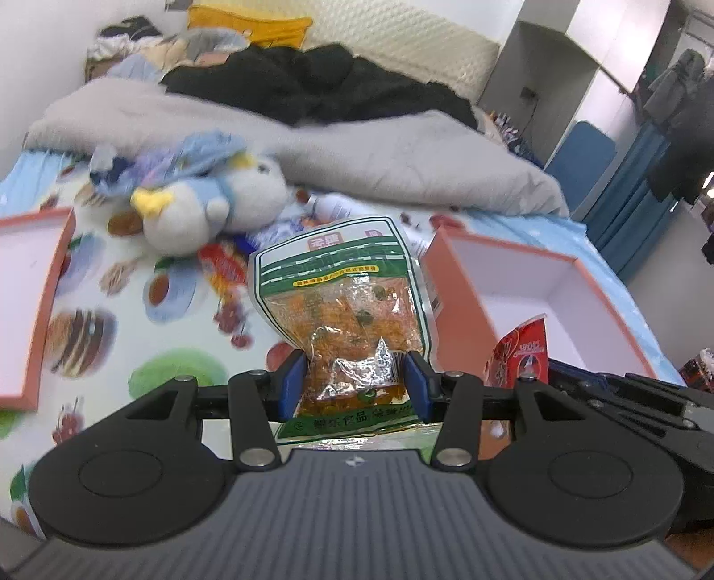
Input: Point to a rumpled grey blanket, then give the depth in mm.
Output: (357, 138), 684 millimetres
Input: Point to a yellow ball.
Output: yellow ball not visible
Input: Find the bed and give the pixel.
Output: (134, 286)
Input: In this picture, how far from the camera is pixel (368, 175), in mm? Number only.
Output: 620
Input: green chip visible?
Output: no
